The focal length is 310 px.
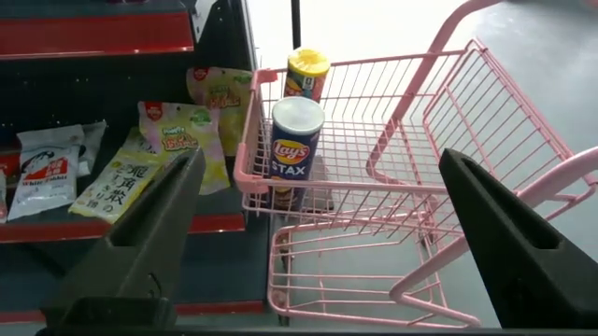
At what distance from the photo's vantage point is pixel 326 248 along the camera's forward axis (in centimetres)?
113.4

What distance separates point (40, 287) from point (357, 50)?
2.148 m

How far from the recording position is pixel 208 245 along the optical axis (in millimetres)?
1026

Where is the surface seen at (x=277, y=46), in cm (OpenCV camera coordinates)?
(-13.0, -81.3, 204.3)

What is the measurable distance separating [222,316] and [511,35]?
2.751 metres

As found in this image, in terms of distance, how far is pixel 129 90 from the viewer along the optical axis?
75.6cm

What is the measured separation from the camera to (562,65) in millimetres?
2060

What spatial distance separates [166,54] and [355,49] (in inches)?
71.51

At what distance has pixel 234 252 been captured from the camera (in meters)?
1.009

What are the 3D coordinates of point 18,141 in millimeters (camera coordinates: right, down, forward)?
(-730, -71, 807)

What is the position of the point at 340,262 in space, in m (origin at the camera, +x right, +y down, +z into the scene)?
(0.161, 0.347, 1.123)

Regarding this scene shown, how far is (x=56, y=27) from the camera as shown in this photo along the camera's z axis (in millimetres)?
339

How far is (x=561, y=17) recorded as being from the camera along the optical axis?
8.255 feet

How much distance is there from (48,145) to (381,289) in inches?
41.63

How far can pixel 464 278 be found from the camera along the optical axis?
3.556ft

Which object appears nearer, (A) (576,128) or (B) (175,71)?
(B) (175,71)

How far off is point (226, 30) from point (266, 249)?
668 mm

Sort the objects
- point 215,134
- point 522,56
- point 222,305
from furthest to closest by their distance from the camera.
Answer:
point 522,56 → point 222,305 → point 215,134

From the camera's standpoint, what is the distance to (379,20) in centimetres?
251.7

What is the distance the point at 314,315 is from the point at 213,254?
1.224ft

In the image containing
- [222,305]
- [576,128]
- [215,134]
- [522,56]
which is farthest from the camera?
[522,56]

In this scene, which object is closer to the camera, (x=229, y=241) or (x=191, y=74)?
(x=191, y=74)

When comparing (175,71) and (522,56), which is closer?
(175,71)
